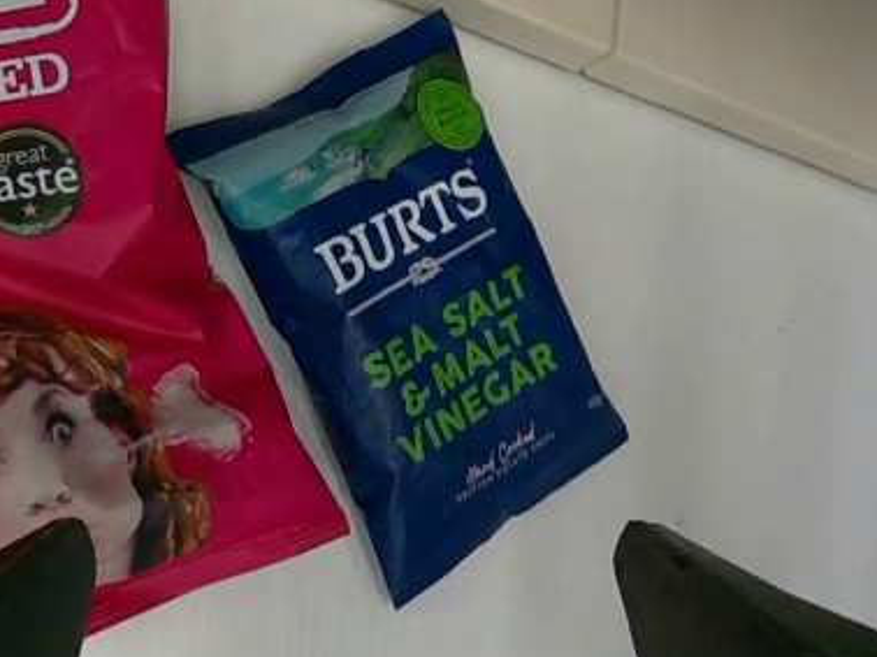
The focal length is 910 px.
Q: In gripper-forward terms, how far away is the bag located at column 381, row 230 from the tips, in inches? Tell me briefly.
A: About 7.4 inches, forward only.
